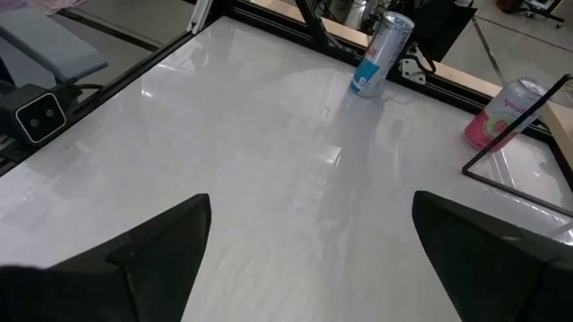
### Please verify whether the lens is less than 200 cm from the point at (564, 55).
no

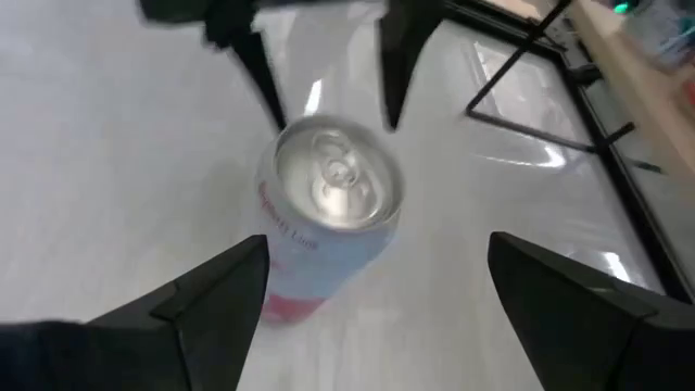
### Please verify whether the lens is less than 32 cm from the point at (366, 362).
yes

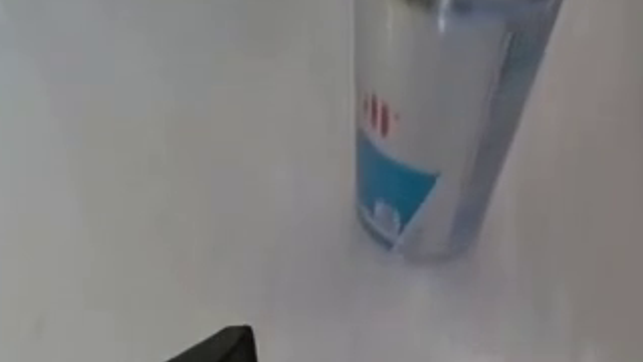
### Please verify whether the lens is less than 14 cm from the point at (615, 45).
no

